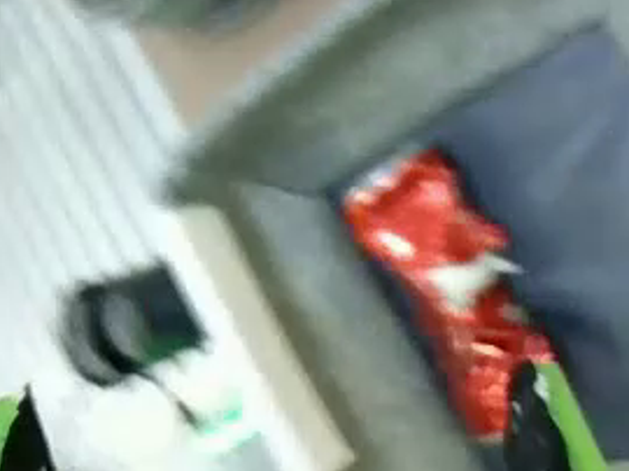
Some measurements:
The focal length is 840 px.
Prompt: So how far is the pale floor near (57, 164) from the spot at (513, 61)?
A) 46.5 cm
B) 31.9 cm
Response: A)

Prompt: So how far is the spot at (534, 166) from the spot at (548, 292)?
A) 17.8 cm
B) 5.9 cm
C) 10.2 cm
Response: B)

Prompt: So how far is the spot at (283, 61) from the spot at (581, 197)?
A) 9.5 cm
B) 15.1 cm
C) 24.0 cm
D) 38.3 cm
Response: B)

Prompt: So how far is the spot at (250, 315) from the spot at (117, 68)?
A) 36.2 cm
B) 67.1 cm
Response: A)

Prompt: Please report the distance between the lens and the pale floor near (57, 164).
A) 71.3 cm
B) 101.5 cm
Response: A)

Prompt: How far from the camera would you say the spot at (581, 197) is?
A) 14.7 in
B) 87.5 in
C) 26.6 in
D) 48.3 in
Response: A)

